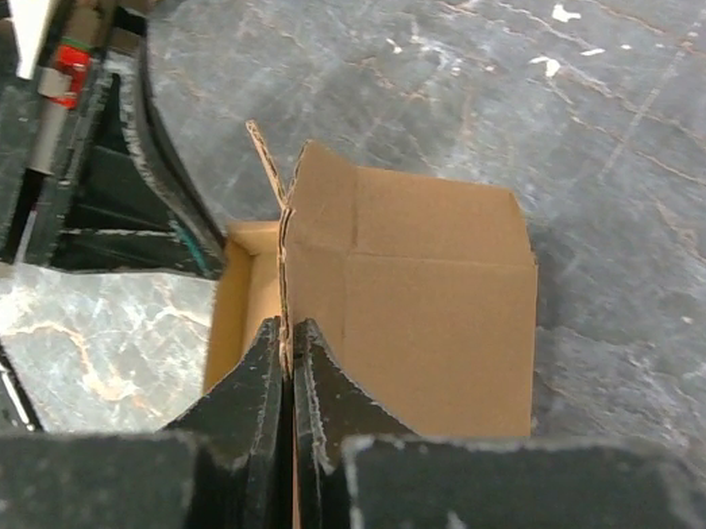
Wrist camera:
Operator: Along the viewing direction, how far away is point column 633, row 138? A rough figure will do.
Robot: Maybe 26 cm.
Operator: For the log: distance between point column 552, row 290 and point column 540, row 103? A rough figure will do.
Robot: Roughly 8 cm.
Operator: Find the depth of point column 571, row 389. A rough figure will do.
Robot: Approximately 26 cm.
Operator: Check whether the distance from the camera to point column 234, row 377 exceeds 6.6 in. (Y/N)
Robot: N
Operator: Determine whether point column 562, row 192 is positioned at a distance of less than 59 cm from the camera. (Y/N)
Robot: Y
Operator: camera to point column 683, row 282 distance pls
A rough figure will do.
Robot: Depth: 25 cm.
